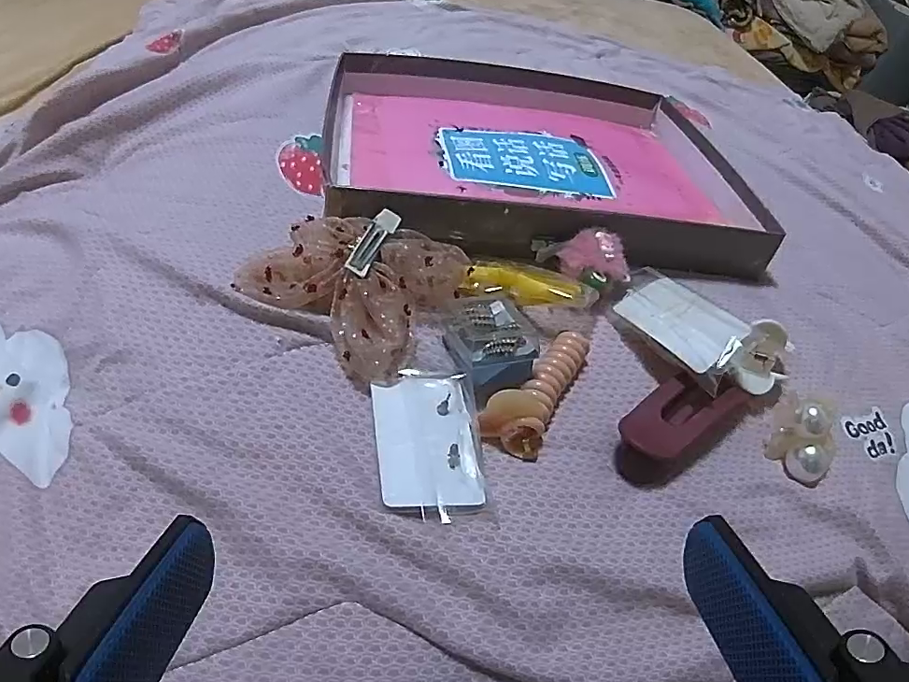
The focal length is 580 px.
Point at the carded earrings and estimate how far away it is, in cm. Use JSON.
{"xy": [432, 449], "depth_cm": 23.1}
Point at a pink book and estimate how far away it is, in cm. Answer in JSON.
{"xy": [520, 160], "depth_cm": 40.4}
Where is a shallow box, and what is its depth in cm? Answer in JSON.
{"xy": [726, 211], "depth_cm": 40.4}
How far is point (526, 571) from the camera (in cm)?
20.6
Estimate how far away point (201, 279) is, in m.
0.274
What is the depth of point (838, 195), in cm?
49.5
